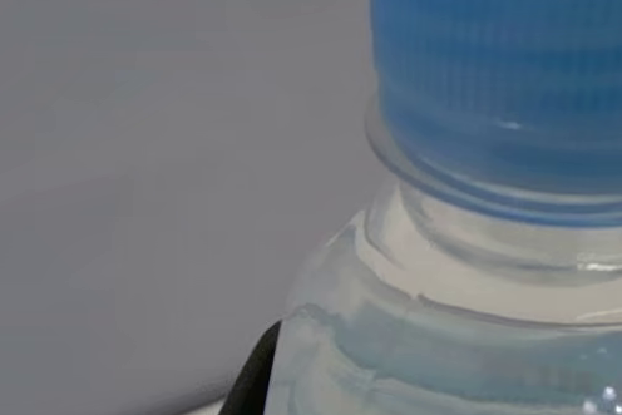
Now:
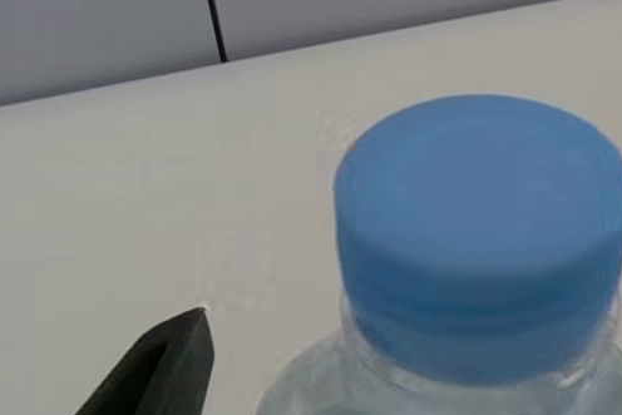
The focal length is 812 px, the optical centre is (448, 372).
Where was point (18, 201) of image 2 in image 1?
out of view
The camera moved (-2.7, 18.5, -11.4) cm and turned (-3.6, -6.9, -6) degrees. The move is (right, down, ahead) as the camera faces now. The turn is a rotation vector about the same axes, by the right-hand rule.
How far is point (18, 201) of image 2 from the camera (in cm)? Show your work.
In image 1: out of view, so can't triangulate
Estimated depth ≈ 36.5 cm
